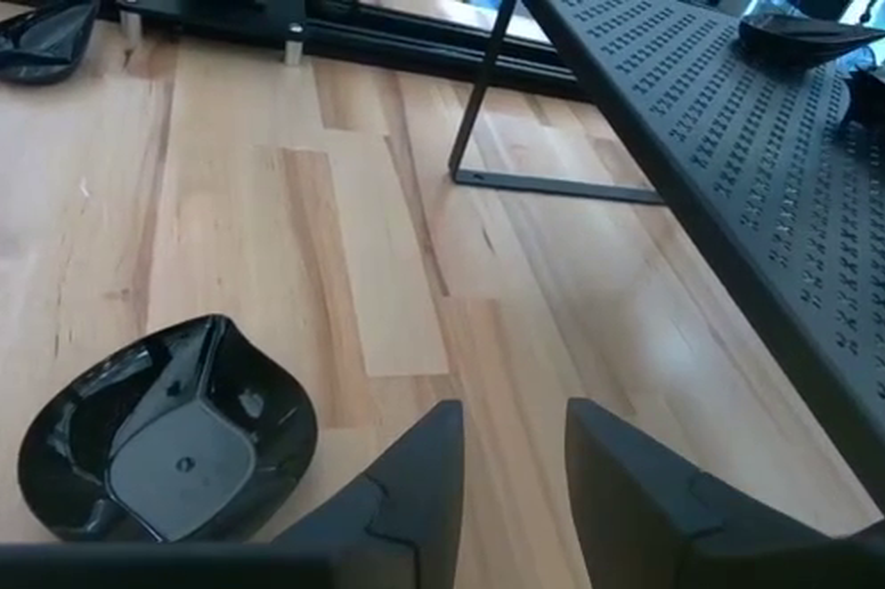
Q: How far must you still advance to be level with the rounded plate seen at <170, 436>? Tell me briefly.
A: 9.3 cm from the fingertips.
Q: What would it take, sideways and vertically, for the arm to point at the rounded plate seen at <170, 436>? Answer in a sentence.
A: Move 12.3 cm to the left and 6.1 cm down to align with the rounded plate seen at <170, 436>.
